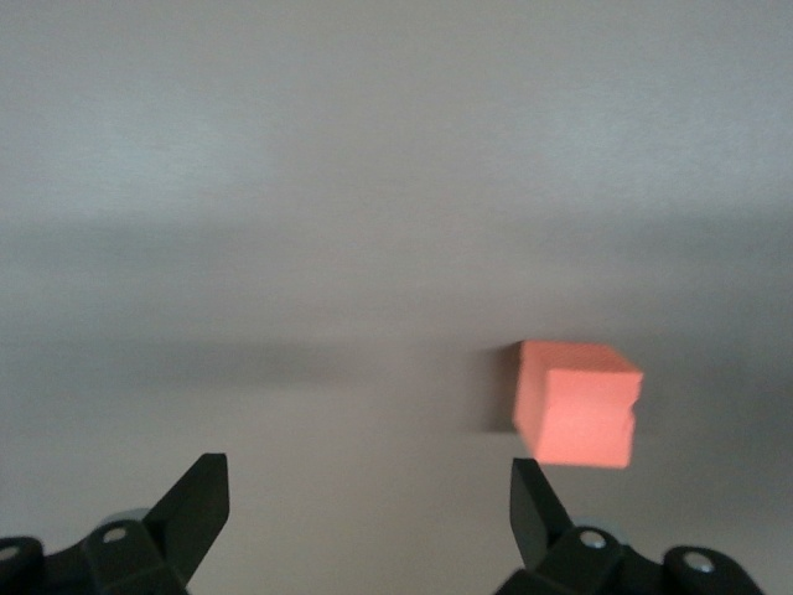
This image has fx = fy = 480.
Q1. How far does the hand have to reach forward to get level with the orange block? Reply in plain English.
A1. 12.7 cm or so.

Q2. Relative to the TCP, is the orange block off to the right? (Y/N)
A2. Y

